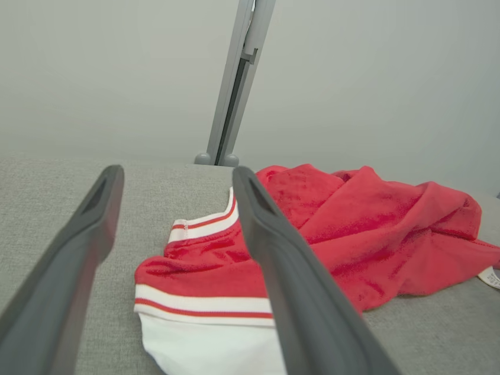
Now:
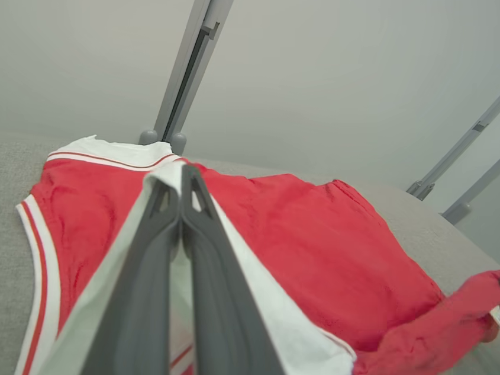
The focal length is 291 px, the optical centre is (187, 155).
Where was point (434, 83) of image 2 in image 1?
[498, 77]
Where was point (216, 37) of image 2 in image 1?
[256, 61]
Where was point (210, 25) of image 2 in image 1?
[250, 51]
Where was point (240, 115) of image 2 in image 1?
[289, 132]
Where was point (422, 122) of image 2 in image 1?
[495, 120]
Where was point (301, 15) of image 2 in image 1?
[336, 30]
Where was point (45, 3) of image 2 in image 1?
[110, 55]
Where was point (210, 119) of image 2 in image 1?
[260, 138]
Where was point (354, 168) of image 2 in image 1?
[424, 178]
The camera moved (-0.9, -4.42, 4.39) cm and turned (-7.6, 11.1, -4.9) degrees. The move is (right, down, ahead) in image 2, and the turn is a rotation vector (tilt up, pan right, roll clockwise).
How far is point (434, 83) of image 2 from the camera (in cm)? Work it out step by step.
In image 1: (498, 77)
Lens distortion: too large to triangulate
Estimated depth ≈ 80.2 cm
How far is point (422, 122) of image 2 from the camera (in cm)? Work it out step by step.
In image 1: (495, 120)
Lens distortion: too large to triangulate
Estimated depth ≈ 88.9 cm
